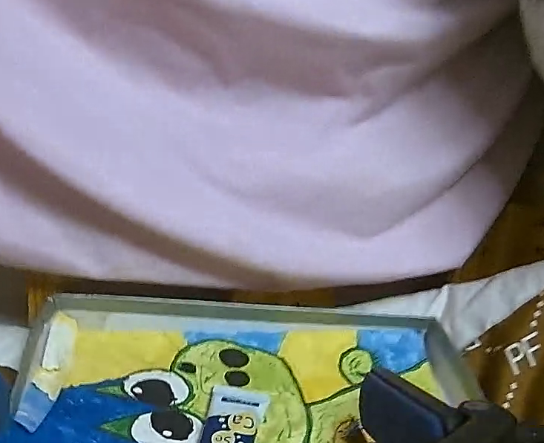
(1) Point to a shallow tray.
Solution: (230, 312)
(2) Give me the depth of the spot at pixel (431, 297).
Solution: 54.1 centimeters
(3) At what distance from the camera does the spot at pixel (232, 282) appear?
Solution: 47.4 centimeters
